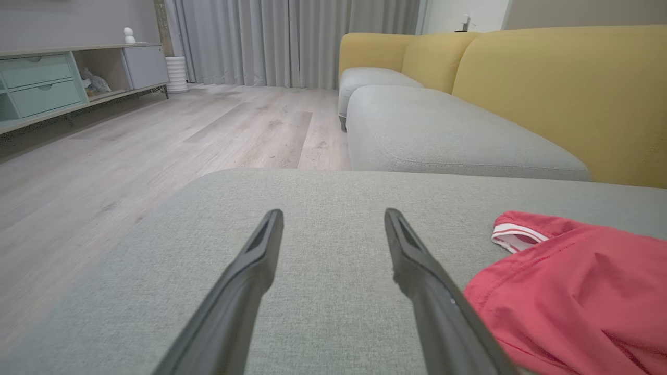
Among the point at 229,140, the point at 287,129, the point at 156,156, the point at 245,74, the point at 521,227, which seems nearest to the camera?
the point at 521,227

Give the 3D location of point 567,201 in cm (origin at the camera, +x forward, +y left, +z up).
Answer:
(35.4, -33.6, -0.4)

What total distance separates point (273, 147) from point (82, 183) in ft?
2.934

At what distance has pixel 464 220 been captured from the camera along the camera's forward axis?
0.300 m

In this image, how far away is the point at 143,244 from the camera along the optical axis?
0.897ft

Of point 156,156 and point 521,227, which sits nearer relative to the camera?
point 521,227

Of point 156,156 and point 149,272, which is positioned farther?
point 156,156

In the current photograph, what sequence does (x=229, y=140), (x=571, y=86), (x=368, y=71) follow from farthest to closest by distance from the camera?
(x=368, y=71)
(x=229, y=140)
(x=571, y=86)

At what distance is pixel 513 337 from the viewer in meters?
0.177

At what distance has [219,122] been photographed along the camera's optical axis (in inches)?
74.31

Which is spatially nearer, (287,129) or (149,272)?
(149,272)

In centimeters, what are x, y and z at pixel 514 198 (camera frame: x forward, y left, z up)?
(35.5, -25.7, 0.1)

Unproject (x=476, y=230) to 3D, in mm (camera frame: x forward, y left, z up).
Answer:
(284, -161, -36)

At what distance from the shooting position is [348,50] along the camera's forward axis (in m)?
2.690

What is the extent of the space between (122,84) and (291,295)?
2.631 m

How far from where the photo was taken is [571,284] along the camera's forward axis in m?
0.173

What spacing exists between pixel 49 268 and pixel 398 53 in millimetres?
2876

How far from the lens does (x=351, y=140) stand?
1.177m

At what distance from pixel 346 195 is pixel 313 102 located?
2543mm

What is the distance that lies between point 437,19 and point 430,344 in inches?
125.86

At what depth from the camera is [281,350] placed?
174 millimetres

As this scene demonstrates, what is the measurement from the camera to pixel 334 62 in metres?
3.346

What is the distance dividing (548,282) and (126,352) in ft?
1.029
